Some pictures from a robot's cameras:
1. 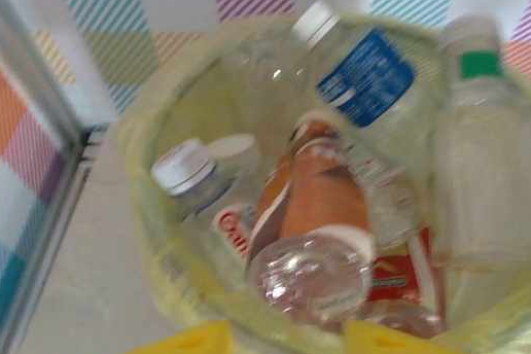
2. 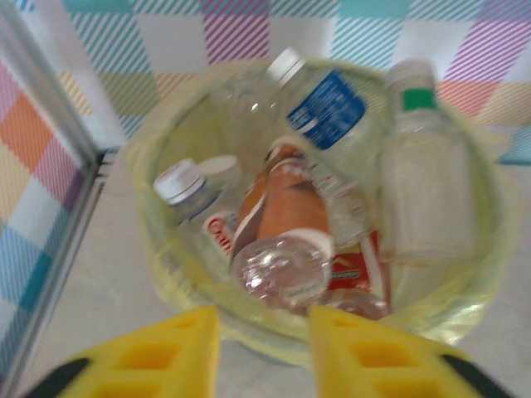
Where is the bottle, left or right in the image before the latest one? Right
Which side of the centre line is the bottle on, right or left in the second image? Right
